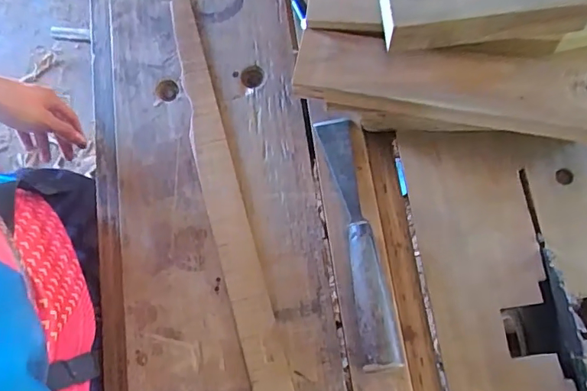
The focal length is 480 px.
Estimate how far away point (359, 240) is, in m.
0.439
